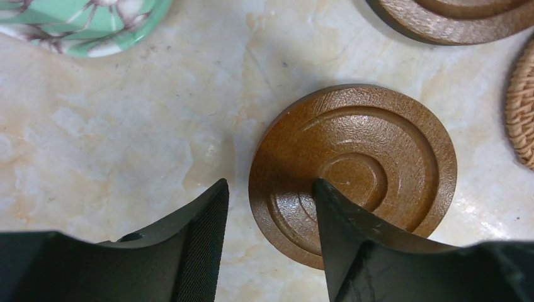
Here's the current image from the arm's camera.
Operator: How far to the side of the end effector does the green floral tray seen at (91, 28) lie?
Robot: 3.3 inches to the left
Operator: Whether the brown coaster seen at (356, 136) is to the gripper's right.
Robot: Yes
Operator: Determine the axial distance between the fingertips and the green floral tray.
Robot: 1.7 inches
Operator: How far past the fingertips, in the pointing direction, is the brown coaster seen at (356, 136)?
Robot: 0.4 inches
